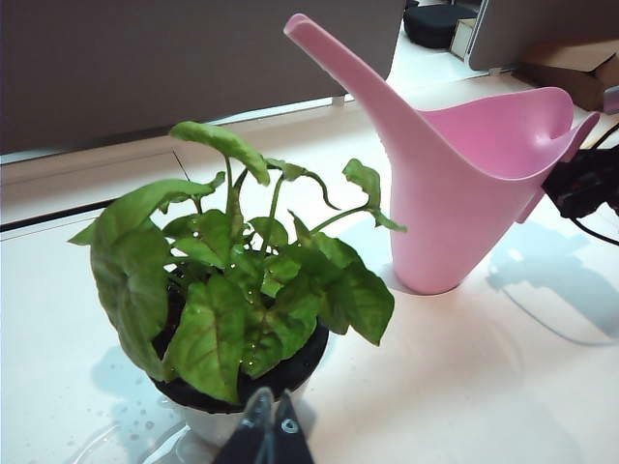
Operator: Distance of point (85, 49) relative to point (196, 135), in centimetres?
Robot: ~41 cm.
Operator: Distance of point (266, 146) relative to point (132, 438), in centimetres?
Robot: ~46 cm.
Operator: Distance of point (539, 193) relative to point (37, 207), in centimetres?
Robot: ~58 cm.
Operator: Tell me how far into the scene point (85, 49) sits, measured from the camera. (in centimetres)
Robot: ~55 cm.
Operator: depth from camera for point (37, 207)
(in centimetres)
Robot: ~55 cm.
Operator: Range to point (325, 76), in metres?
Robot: ~0.75 m.
